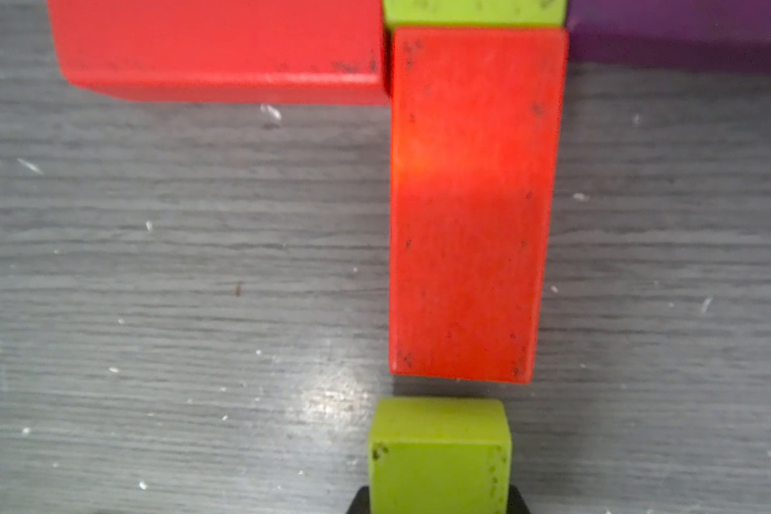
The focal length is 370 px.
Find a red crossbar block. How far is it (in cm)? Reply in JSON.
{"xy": [477, 91], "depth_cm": 6.0}
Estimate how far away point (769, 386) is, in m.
0.083
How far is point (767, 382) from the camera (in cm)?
8.3
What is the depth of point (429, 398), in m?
0.087
